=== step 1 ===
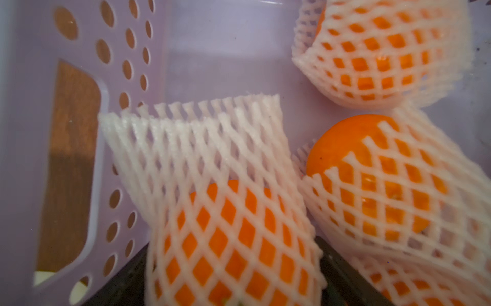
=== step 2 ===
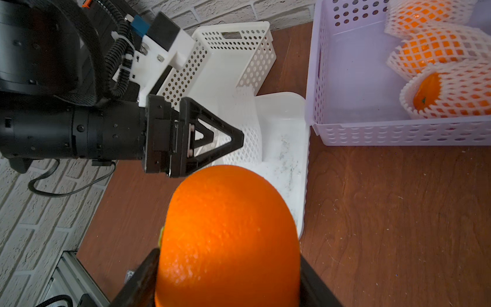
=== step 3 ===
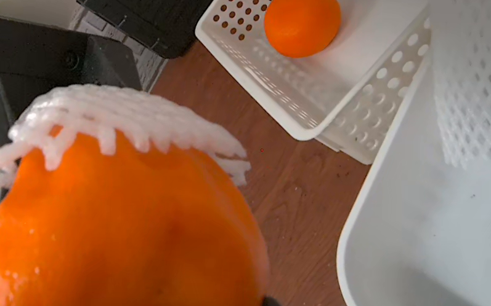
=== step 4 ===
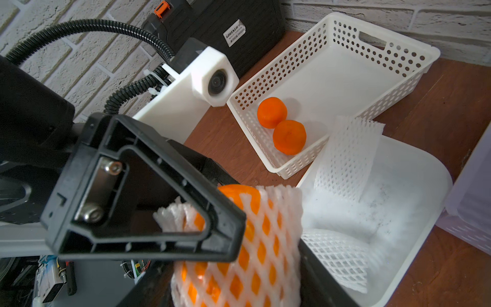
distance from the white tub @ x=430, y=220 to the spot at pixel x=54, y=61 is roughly seventy-eight centimetres
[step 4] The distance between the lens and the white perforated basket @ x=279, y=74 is forty-nine centimetres.
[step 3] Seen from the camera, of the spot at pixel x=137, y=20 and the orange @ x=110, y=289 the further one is the spot at pixel x=137, y=20.
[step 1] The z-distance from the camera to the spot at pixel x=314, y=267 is seven centimetres.
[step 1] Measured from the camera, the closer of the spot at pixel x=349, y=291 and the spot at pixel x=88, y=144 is the spot at pixel x=349, y=291.
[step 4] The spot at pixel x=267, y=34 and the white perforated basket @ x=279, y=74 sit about sixteen centimetres from each other.
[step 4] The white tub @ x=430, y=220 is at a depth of twenty-two centimetres.
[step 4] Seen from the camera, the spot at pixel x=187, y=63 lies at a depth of thirteen centimetres.
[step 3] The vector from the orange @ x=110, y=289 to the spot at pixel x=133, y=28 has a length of fifty-nine centimetres.
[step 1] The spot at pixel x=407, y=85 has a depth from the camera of eight centimetres.
